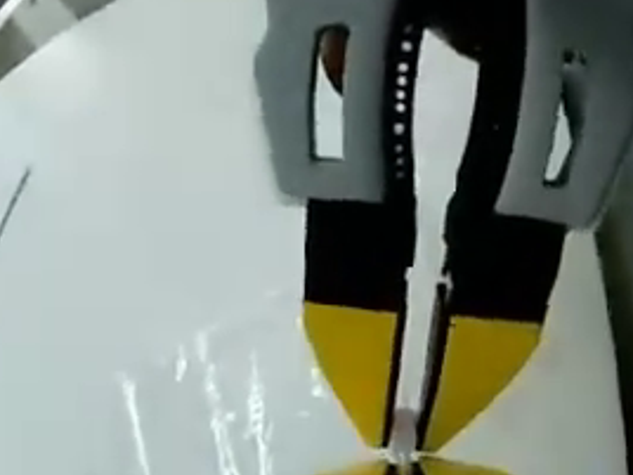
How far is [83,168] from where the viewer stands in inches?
18.66

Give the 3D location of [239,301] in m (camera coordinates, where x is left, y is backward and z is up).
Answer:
(0.044, -0.282, -0.036)

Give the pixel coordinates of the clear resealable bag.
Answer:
[192, 395]

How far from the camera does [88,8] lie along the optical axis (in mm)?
3964

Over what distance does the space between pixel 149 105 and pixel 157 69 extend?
7.2cm

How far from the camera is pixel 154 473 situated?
0.806 ft

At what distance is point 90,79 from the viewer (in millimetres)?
628

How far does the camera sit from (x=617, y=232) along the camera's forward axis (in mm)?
205

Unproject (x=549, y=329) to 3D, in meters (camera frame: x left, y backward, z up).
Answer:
(-0.098, -0.194, -0.040)

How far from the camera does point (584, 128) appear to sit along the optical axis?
9.2 cm

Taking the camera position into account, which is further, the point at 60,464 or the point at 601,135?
the point at 60,464

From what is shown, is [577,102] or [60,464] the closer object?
[577,102]

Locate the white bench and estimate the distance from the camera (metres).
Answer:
[27,372], 0.348 metres

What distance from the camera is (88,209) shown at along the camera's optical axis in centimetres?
42.4

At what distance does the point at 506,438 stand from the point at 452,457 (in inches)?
0.92

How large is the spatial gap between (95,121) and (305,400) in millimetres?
441

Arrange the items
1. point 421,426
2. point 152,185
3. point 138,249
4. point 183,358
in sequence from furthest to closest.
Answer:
point 152,185 → point 138,249 → point 183,358 → point 421,426

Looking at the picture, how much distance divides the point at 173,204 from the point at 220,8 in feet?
1.005

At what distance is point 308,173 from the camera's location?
109 millimetres
